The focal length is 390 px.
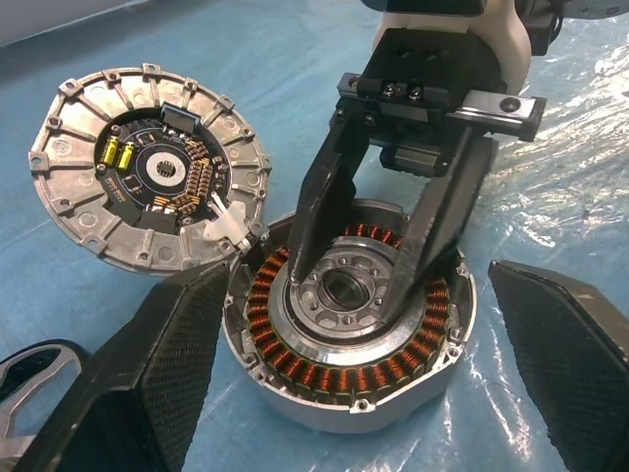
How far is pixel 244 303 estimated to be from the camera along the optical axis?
15.5 centimetres

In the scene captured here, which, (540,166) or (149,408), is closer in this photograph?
(149,408)

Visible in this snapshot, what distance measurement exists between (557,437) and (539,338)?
1.9 centimetres

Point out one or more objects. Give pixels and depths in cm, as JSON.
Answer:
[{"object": "motor housing", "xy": [349, 329], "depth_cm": 13.8}]

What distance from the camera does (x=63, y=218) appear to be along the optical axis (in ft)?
0.42

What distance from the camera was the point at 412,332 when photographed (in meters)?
0.14

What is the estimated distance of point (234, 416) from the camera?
15.5 cm

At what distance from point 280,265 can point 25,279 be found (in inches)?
6.54

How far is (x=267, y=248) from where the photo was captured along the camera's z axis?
0.544 ft

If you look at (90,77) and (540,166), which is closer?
(90,77)

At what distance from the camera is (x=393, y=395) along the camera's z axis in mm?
120

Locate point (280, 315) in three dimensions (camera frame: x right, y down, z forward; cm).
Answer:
(-1.4, 2.8, 14.5)

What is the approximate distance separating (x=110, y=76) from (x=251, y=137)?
5.9cm

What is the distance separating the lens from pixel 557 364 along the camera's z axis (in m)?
0.07

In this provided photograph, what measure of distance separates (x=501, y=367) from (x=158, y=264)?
139 millimetres

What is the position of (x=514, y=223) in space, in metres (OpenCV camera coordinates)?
(0.107, -0.009, 0.209)

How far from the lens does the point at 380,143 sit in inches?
6.51

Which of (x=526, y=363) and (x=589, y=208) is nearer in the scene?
(x=526, y=363)
